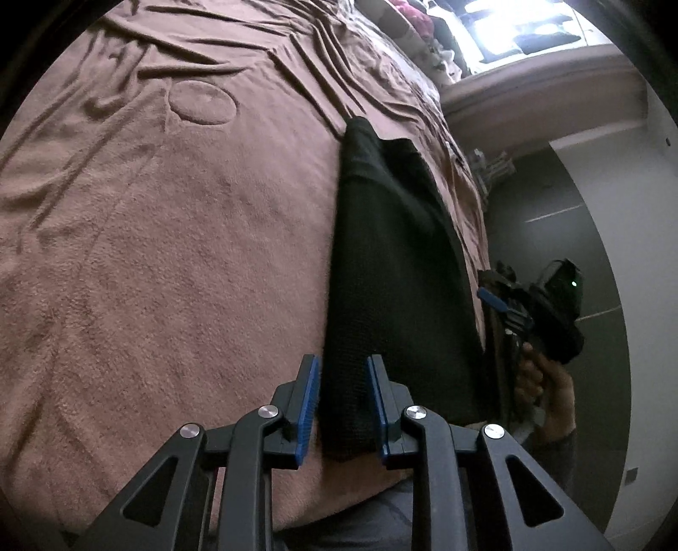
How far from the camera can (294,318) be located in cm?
16.2

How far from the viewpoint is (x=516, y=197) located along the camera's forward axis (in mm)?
1435

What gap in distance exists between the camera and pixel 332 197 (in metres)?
0.221

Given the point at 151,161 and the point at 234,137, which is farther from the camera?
the point at 234,137

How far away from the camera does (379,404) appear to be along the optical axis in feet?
0.275

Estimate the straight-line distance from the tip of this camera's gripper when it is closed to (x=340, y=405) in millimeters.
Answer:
34

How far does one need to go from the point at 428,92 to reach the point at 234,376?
1.407m

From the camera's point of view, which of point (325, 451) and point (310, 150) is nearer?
point (325, 451)

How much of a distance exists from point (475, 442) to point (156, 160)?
0.199 meters

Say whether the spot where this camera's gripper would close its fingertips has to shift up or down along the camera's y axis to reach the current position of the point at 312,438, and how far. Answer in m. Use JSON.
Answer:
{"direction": "down", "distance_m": 0.055}

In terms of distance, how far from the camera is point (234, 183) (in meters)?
0.149

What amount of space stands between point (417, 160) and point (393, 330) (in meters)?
0.214

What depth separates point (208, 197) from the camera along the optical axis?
133 mm

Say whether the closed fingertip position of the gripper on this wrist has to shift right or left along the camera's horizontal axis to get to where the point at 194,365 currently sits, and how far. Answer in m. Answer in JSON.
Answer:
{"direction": "left", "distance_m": 0.070}

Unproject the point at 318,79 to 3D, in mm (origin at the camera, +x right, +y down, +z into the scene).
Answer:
(-30, -295, 270)

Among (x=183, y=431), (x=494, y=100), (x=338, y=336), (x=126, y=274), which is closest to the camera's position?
(x=183, y=431)

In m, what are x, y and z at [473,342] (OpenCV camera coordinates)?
(0.166, 0.060, 0.291)

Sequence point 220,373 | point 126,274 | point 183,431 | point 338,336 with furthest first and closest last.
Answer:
point 338,336 > point 220,373 > point 126,274 > point 183,431

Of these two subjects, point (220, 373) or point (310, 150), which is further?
point (310, 150)

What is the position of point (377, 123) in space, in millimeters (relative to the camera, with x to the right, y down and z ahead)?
(65, -294, 379)

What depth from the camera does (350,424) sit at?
0.453ft

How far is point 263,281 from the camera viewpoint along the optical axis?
0.497 ft

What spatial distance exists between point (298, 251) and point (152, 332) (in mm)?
109

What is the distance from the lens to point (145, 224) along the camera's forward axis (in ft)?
0.336

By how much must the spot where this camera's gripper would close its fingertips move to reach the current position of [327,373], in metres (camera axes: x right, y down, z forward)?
(-0.008, 0.015, 0.030)

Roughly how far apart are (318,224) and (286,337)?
0.306 ft

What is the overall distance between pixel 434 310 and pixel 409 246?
0.066 metres
